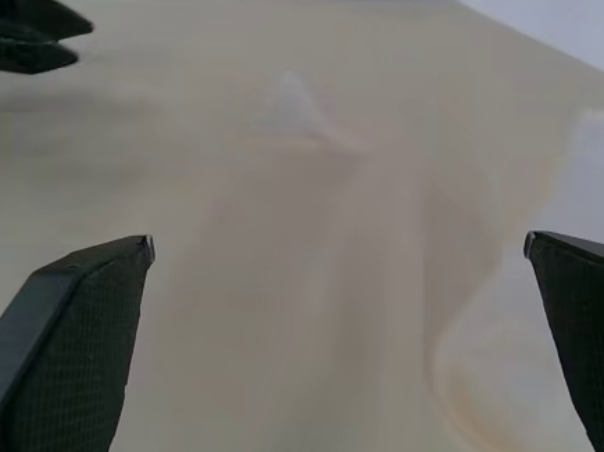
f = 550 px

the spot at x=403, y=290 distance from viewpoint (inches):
10.9
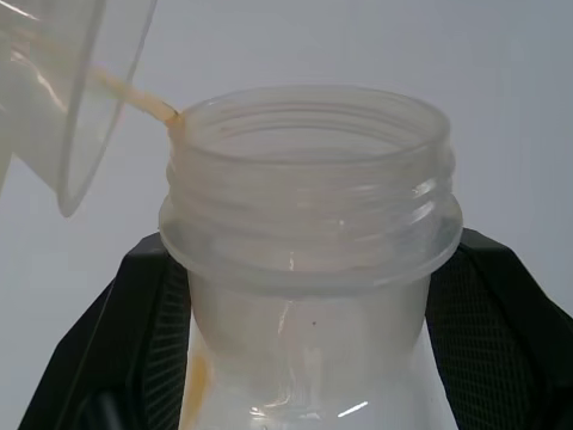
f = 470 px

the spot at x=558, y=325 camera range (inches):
2.6
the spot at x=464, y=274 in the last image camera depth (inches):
3.1
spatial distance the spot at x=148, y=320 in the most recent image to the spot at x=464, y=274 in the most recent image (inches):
2.0
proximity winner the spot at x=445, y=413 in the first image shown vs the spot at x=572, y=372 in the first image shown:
spot at x=572, y=372 in the first image shown
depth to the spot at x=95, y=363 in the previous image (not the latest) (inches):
2.9
